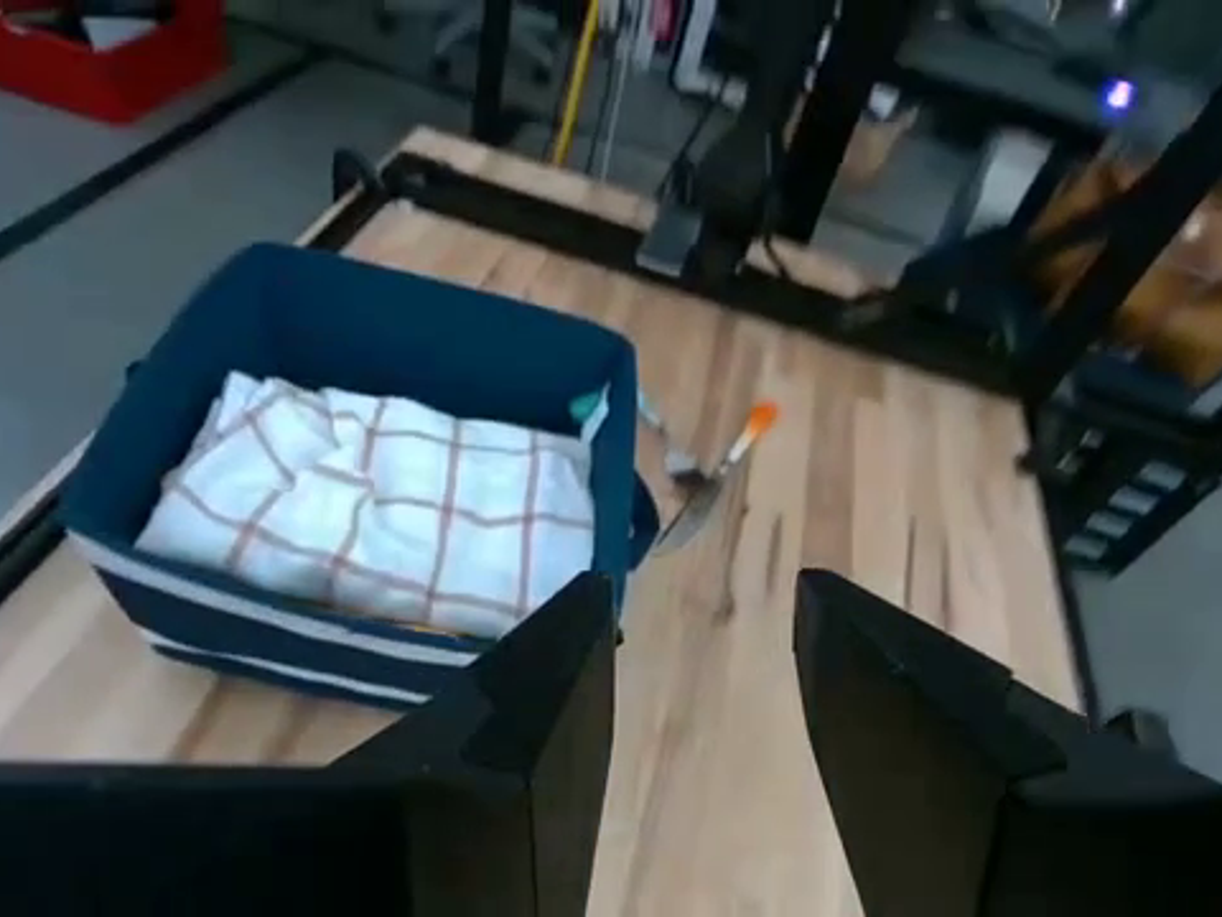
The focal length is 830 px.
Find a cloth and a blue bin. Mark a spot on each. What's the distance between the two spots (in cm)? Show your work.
Cloth: pixel (390, 510), depth ≈ 52.3 cm
Blue bin: pixel (319, 319), depth ≈ 61.4 cm
Offset in the image plane ≈ 15.8 cm
Depth offset = 61.4 − 52.3 = 9.1 cm
Straight-line distance = √(offset in the image plane² + depth offset²) = √(15.8² + 9.1²) = 18.2 cm
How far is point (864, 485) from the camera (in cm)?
82.1
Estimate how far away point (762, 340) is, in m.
0.956
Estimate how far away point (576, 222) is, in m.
1.005
